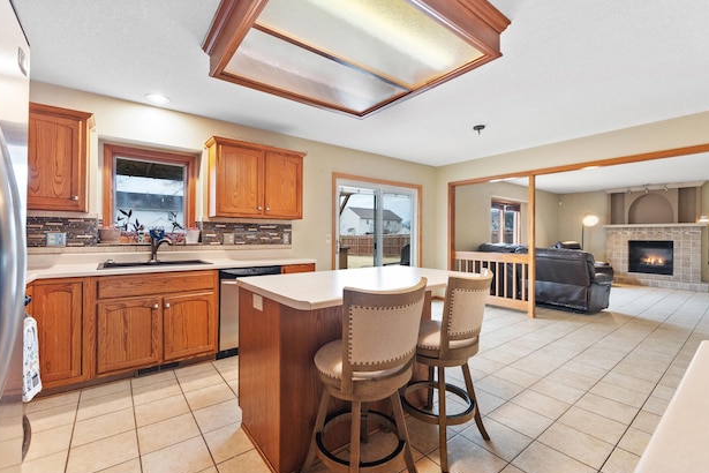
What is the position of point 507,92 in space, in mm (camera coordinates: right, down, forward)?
(1348, -1260, 2839)

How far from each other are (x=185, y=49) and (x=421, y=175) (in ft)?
13.5

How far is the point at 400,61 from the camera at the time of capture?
2.12 m

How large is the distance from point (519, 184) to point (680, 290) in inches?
170

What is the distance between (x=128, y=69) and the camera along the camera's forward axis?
98.0 inches

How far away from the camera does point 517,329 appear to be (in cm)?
402

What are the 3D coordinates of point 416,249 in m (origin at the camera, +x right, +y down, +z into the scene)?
(1.08, 0.23, 5.58)

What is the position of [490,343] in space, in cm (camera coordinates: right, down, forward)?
(148, 116, 351)

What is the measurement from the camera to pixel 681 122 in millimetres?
3358

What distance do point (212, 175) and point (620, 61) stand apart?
356cm

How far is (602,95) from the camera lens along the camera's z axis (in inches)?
114

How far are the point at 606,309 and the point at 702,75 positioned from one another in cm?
384

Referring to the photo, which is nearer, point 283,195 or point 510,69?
point 510,69

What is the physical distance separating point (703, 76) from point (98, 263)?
5271mm

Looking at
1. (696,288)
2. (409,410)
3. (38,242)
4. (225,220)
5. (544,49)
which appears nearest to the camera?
(409,410)

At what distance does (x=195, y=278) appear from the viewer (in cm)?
287

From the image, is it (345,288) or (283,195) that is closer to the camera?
(345,288)

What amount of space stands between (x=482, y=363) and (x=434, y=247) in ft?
10.00

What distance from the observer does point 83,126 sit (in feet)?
8.54

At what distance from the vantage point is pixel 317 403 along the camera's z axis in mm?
1662

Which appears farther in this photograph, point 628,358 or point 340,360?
point 628,358

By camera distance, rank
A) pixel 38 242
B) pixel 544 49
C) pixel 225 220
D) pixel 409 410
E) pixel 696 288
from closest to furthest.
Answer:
pixel 409 410 < pixel 544 49 < pixel 38 242 < pixel 225 220 < pixel 696 288

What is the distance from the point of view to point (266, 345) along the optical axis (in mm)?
1650
